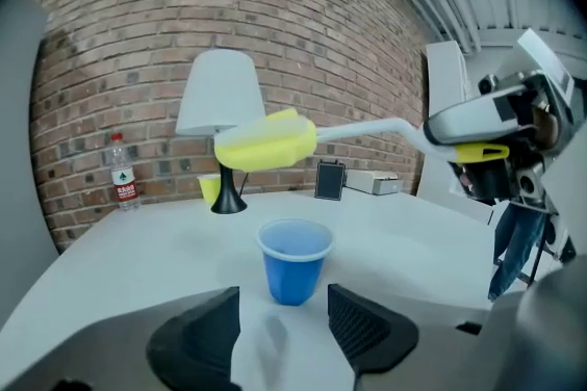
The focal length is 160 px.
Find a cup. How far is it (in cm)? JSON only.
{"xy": [295, 258], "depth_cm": 12.0}
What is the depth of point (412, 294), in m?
0.15
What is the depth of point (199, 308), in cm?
5.6
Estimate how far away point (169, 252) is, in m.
0.23
